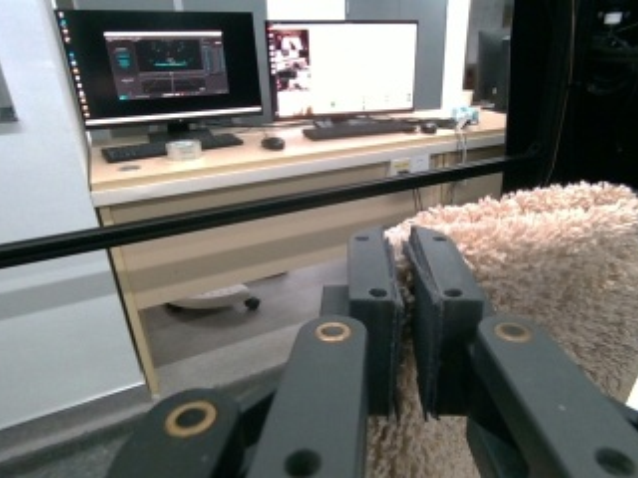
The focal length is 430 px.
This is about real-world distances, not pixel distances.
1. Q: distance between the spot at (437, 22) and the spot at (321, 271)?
1.8 m
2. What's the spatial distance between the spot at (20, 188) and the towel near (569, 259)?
1.2 m
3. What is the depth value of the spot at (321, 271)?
2.2 m
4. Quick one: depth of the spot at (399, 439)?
0.1 m
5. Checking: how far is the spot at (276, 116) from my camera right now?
1.6 m
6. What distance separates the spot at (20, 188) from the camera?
1.1 m
